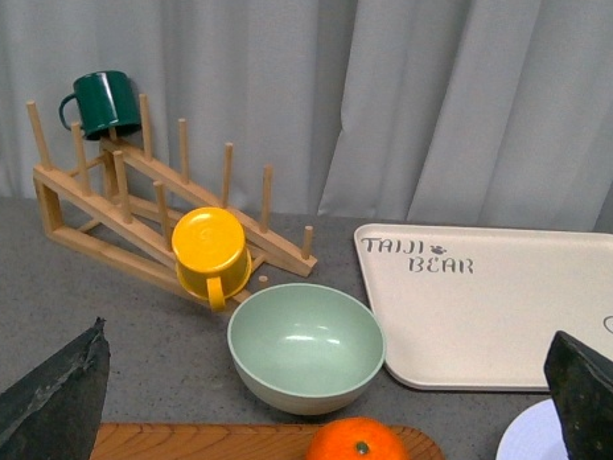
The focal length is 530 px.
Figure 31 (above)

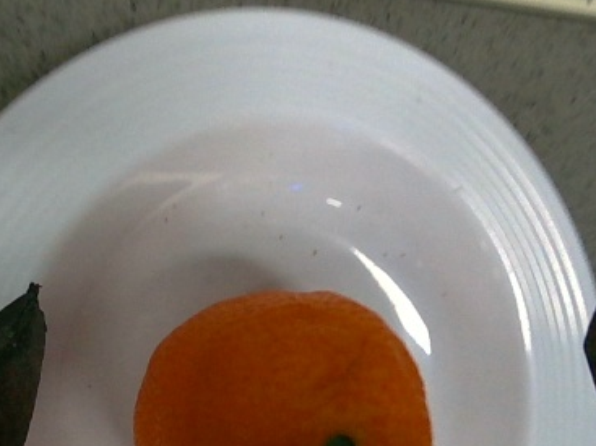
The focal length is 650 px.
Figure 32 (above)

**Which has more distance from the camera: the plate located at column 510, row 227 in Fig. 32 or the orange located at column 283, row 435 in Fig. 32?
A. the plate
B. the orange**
A.

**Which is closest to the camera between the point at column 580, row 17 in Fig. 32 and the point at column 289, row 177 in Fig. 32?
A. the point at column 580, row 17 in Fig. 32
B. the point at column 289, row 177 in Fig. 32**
B.

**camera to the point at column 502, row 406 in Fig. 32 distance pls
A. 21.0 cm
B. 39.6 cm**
A.

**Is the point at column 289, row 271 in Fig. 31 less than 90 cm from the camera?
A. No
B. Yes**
B.

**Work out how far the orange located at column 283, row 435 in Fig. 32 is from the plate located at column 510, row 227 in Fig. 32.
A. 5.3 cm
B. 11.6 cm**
B.

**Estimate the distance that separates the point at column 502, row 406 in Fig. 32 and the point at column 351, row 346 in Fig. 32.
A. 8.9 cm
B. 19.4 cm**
A.

